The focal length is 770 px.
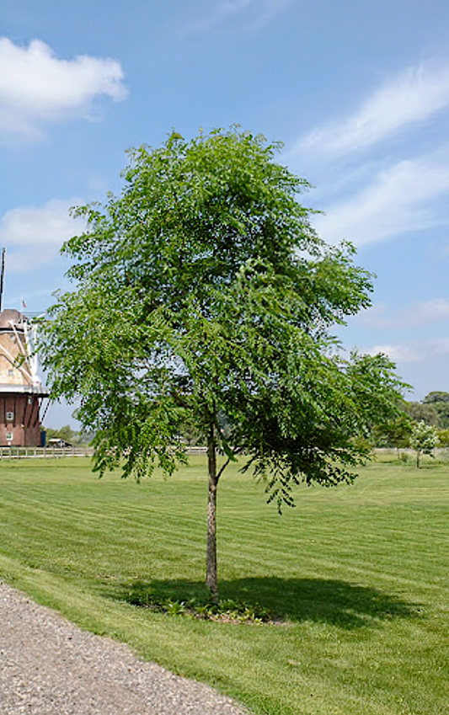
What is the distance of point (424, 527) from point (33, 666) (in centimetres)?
2129

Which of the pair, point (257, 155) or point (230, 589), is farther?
point (230, 589)

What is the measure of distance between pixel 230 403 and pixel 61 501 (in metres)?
21.9

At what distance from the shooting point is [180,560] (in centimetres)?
1942

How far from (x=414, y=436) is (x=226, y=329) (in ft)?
188

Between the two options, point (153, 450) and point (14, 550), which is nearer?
point (153, 450)

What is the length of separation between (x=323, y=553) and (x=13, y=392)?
5543cm

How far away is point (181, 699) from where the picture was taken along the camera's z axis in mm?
7352

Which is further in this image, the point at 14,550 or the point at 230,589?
the point at 14,550

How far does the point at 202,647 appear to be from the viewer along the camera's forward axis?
988 centimetres

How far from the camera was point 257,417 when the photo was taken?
13156 millimetres

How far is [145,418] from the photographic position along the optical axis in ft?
41.1

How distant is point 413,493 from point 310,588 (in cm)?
2560

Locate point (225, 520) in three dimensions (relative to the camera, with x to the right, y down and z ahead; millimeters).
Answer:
(30, 5822, 27438)

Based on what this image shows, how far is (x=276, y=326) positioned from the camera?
12281 millimetres

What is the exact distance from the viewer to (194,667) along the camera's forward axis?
844 centimetres

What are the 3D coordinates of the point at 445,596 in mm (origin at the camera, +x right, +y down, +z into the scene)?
(4594, 4980, 16031)

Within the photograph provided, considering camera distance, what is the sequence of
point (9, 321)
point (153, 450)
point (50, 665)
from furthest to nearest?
point (9, 321) → point (153, 450) → point (50, 665)

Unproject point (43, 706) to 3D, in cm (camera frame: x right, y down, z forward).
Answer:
(-163, 313, 692)

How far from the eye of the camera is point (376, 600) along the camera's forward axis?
51.0 feet

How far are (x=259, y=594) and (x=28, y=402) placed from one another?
60.7 m

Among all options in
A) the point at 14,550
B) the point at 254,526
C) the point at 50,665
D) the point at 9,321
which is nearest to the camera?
the point at 50,665

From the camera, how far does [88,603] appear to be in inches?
467
